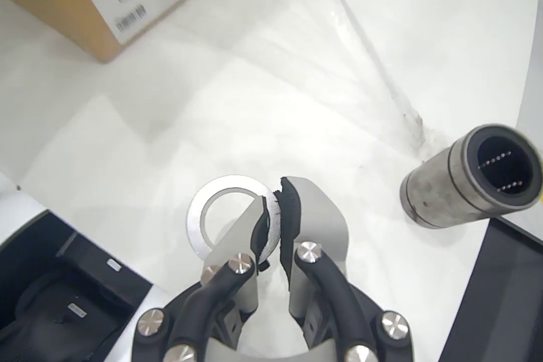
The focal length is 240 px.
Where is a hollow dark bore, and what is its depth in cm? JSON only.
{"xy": [508, 169], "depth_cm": 13.5}
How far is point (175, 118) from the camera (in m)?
0.21
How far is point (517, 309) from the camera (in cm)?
67.5
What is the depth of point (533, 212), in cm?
81.9
